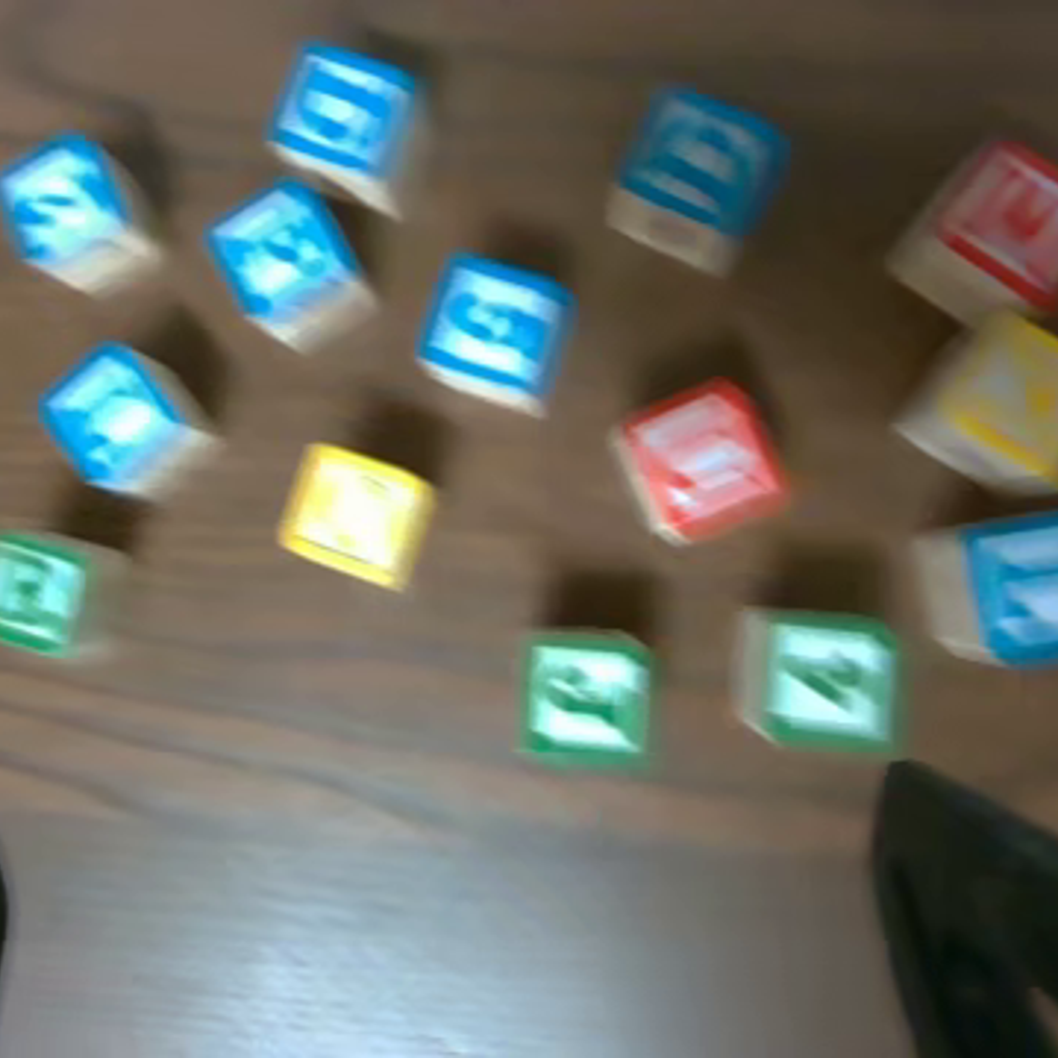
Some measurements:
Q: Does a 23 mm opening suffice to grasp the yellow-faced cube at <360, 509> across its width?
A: No.
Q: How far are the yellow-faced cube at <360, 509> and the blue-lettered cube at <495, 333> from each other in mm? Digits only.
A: 58
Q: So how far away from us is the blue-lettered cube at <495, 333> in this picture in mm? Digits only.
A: 248
